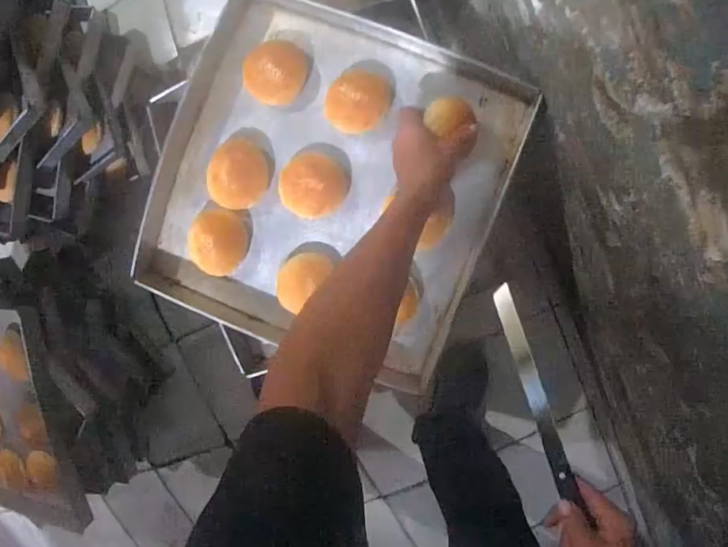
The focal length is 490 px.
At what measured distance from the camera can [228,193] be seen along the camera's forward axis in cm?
65.2

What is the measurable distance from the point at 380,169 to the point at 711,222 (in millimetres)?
455

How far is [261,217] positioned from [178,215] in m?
0.138

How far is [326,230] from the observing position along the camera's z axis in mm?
694

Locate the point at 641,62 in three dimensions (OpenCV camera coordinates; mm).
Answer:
(224, -175, 328)

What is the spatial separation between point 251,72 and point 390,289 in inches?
15.15

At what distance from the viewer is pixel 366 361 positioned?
40.4 centimetres

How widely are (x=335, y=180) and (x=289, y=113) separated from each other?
0.130 meters

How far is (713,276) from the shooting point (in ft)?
1.172

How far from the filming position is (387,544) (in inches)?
49.05

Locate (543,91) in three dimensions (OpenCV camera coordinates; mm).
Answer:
(228, -238, 574)

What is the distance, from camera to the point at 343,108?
621mm

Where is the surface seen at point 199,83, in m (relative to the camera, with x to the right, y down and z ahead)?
(-0.252, -0.266, 0.648)

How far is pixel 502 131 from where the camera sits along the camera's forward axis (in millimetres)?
647

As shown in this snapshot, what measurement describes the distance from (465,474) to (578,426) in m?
0.568

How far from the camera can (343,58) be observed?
0.656 m

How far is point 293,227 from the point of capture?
0.705 meters
